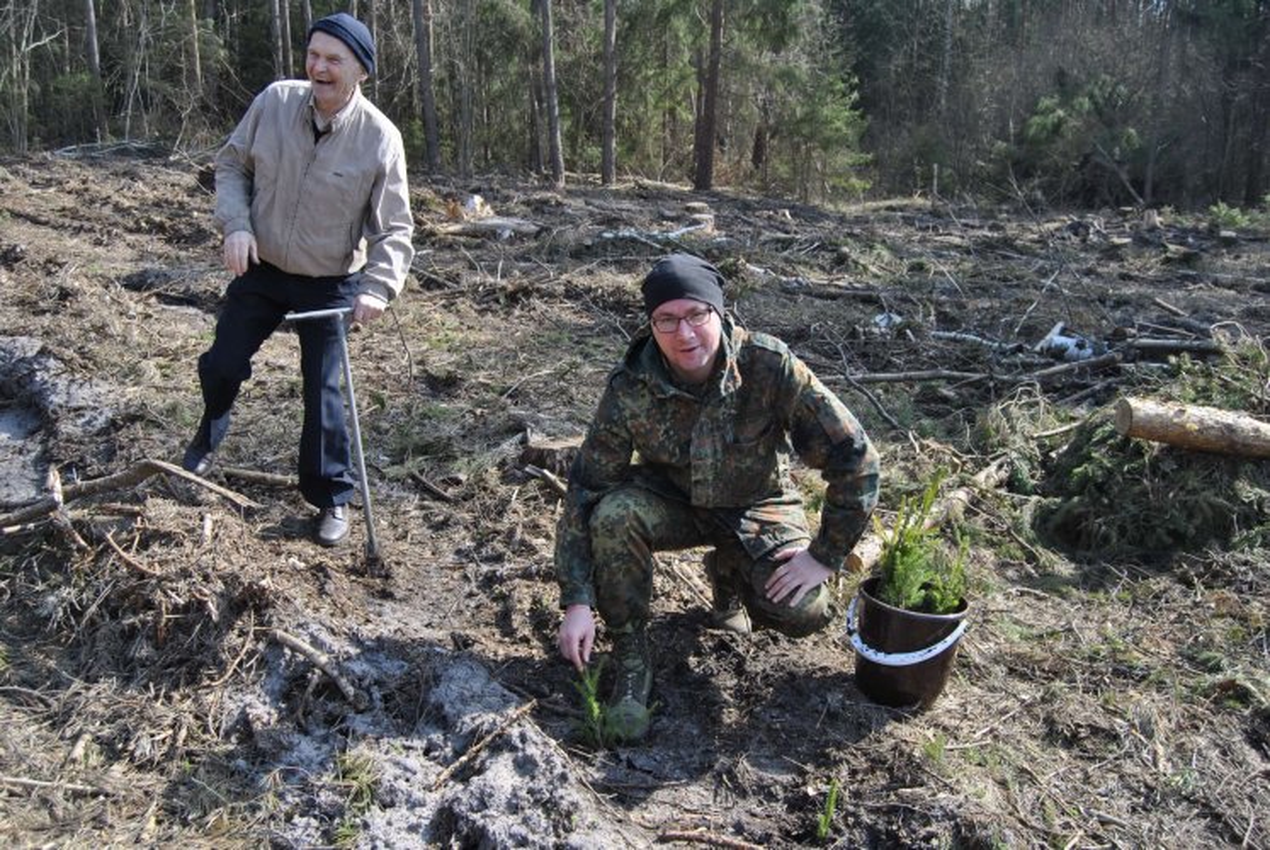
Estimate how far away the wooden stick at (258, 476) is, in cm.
433.6
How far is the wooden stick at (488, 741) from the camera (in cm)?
285.9
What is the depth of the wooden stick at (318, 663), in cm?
310.2
